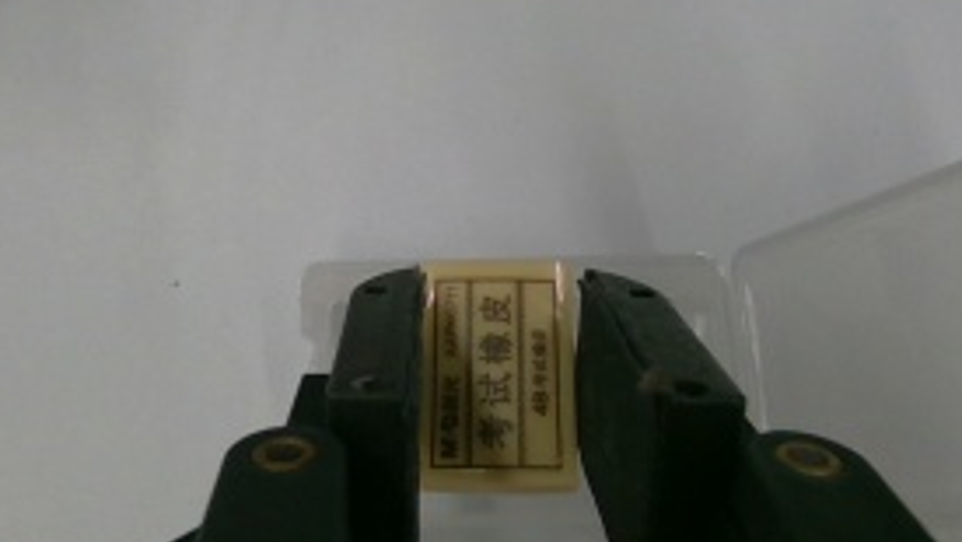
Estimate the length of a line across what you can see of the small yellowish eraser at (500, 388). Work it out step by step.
Real size ≈ 2.6 cm
Edge pixels: (500, 264), (500, 491)
Apparent size = 491 − 264 = 227 px
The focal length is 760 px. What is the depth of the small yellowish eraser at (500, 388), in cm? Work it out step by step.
Depth = focal length × real size ÷ apparent size = 760 × 2.6 ÷ 227 = 8.7 cm
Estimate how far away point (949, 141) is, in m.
0.16
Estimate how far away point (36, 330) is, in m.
0.15
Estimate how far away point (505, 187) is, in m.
0.16
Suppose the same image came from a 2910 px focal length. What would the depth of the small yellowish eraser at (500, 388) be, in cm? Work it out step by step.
Depth = focal length × real size ÷ apparent size = 2910 × 2.6 ÷ 227 = 33.3 cm
